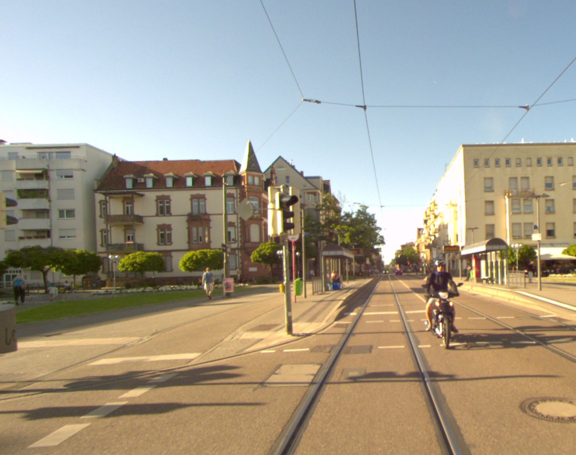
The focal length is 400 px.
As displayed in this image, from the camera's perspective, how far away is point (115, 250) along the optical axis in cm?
6156

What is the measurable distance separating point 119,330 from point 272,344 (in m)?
6.58

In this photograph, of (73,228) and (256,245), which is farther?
(73,228)

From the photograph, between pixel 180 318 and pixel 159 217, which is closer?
pixel 180 318

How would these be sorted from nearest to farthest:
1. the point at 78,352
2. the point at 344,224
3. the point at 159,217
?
the point at 78,352
the point at 344,224
the point at 159,217

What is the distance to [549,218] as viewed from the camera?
4850 cm

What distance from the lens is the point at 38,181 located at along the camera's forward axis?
219ft

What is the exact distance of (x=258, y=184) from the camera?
6042 centimetres

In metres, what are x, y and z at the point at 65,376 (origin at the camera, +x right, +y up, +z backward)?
(-3.69, -2.65, -7.99)

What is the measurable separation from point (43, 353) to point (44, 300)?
62.4ft

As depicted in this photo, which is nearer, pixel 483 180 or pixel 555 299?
pixel 555 299

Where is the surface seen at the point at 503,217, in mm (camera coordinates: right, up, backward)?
(29761, 1755, -50134)

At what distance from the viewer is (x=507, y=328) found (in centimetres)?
928

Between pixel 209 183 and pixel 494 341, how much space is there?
56797mm

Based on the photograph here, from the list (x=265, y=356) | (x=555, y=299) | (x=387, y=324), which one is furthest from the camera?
(x=555, y=299)

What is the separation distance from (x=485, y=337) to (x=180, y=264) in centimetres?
5657

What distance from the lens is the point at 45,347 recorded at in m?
11.6

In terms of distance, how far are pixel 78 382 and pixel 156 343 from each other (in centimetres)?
351

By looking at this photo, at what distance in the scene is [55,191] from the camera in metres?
66.9

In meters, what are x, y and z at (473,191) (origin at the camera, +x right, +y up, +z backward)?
(25.75, 5.28, -51.52)

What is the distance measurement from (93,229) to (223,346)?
62.5 m

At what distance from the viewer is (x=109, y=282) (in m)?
61.4

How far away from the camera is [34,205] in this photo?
66619 mm
